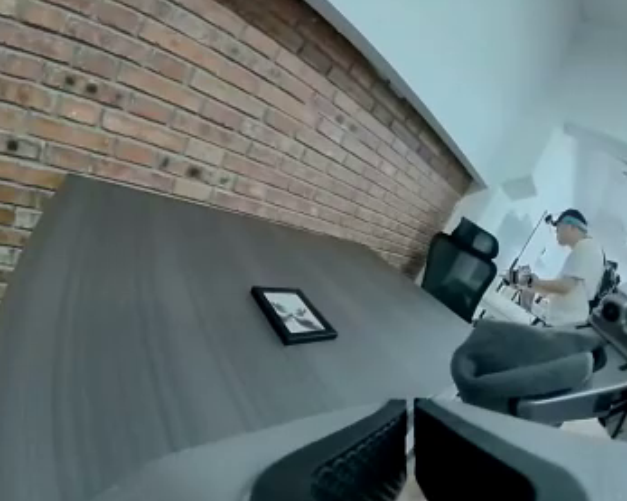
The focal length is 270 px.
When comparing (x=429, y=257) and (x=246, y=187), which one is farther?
(x=429, y=257)

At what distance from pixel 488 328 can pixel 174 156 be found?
896mm

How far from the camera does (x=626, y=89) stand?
0.906m

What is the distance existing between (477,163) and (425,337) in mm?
1202

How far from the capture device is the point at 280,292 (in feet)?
1.947

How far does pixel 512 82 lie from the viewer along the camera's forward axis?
109.9 centimetres

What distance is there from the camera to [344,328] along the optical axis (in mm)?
582

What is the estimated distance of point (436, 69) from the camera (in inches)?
34.82

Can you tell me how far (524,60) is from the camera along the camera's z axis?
1054 mm

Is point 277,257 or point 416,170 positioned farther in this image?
point 416,170

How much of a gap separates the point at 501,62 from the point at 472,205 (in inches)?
36.91

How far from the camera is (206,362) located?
366 mm

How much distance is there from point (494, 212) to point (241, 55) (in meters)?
1.783

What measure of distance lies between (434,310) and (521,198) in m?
1.504

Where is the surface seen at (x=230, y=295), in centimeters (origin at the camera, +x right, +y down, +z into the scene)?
(-15.8, 8.2, 53.5)

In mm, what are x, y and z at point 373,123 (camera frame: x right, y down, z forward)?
(220, -529, 1076)

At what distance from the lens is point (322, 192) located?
1.130 meters

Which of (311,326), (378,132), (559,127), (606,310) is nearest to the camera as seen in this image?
(606,310)

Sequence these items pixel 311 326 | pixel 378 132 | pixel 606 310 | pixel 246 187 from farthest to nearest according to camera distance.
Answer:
pixel 378 132 → pixel 246 187 → pixel 311 326 → pixel 606 310

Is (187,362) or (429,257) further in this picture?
(429,257)

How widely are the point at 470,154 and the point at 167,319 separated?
1491 mm

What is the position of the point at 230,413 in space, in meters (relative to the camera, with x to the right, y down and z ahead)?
(-0.108, 0.185, 0.306)

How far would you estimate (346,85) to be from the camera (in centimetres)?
93.8
